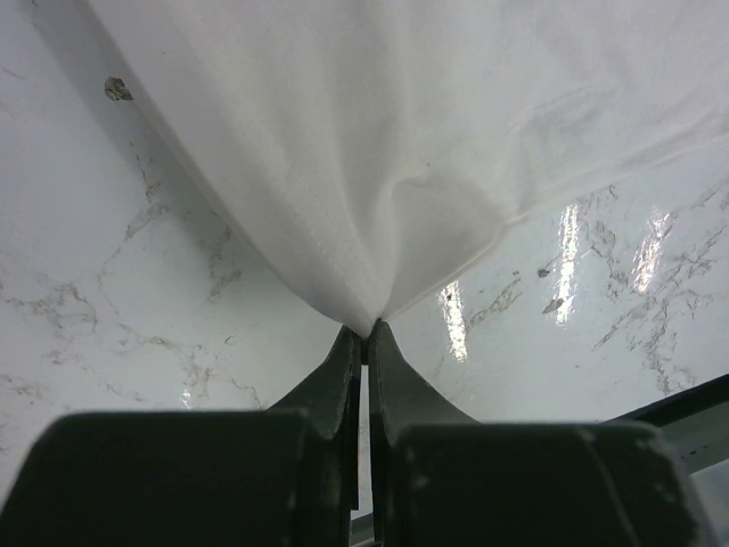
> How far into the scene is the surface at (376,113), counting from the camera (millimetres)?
Approximately 131 millimetres.
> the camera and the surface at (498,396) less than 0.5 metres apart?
yes
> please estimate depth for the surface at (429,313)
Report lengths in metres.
It's roughly 0.193 metres from the lens.
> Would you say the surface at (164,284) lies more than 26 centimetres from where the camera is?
no
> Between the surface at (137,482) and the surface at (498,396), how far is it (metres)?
Roughly 0.240 metres.
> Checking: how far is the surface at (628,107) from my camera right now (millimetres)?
It's roughly 155 millimetres from the lens.
